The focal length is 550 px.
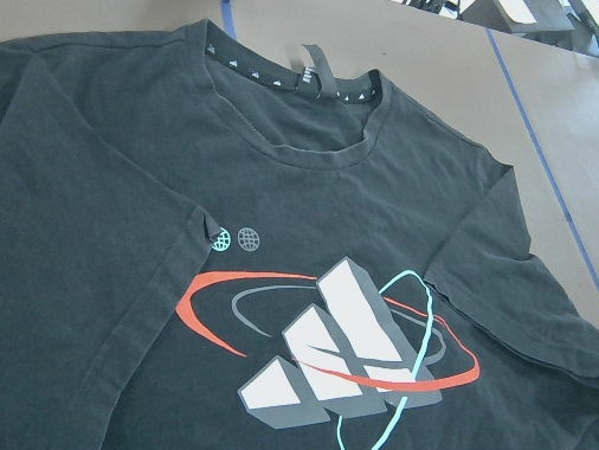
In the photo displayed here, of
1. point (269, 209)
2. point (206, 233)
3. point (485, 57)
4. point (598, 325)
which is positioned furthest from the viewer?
point (485, 57)

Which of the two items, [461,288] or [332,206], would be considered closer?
[332,206]

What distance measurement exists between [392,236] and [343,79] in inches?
6.27

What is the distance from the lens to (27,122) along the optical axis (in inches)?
12.59

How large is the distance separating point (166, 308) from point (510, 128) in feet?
1.604

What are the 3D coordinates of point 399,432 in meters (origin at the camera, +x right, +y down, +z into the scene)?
(0.070, 0.146, 0.389)

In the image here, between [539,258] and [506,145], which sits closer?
[539,258]

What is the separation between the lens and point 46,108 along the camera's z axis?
1.086ft

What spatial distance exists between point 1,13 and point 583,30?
1088 mm

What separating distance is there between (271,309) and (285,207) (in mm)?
83

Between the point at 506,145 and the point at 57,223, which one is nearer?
the point at 57,223

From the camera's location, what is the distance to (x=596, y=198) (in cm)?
69.7

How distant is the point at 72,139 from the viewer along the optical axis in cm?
33.9

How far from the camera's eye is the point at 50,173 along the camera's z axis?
324mm

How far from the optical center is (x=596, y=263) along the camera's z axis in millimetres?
633

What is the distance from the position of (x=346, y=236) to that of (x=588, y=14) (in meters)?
0.998

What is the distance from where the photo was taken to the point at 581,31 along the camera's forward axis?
1096 millimetres

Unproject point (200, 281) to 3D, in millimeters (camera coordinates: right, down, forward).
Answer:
(-64, 36, 352)

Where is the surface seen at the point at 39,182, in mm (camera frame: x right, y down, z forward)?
(-152, -25, 316)

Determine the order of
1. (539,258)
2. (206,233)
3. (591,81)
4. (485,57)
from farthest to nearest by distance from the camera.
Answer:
(591,81) > (485,57) > (539,258) > (206,233)

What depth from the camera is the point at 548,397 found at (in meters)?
0.482

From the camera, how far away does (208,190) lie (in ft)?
1.262

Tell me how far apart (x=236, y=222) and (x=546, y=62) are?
1.961 ft
